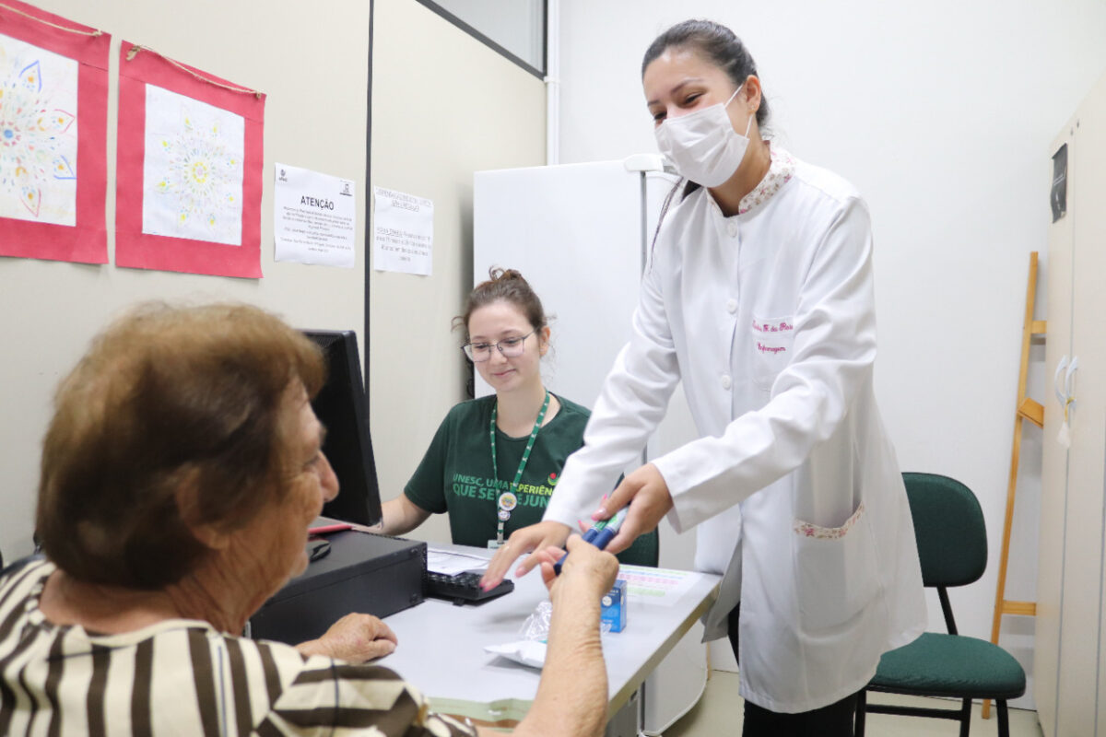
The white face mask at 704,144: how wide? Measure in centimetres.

14.1 cm.

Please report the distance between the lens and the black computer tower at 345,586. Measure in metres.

1.607 m.

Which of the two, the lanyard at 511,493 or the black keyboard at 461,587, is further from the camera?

The lanyard.

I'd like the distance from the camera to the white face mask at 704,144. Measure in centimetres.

171.2 cm.

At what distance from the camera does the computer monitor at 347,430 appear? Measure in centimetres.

156.3 cm.

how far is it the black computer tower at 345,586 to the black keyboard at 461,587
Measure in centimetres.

20.4 cm.

